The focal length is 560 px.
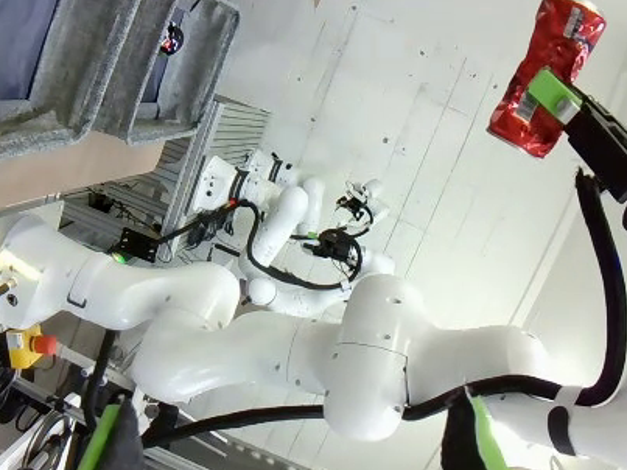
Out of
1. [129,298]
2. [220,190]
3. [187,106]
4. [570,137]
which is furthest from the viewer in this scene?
[220,190]

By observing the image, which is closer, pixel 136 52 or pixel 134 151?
pixel 136 52

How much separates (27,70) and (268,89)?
295.5 cm

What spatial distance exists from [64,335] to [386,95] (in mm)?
2407

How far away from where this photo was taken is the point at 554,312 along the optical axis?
118.90 inches

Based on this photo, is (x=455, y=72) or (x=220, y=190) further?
(x=455, y=72)

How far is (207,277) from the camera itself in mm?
905

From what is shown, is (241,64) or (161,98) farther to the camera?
(241,64)

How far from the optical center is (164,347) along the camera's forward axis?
0.78 m

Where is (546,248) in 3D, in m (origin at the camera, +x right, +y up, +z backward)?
(1.467, -0.069, -3.353)

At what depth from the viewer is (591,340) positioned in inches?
98.42

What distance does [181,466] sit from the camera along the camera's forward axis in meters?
3.30

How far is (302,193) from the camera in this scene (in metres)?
1.94

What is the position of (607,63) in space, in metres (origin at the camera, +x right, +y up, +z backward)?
(1.911, 1.118, -3.214)

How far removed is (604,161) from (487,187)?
10.268 feet

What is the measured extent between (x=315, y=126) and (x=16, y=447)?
2756 mm

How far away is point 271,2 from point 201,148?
1838 mm

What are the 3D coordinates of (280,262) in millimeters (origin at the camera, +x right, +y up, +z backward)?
(-118, -99, -2066)

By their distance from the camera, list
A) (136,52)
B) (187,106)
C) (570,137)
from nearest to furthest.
(570,137), (136,52), (187,106)

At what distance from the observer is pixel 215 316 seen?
881mm

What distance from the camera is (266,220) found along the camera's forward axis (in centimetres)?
189.6

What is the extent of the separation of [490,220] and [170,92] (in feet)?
9.24

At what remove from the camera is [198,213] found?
1.99 meters
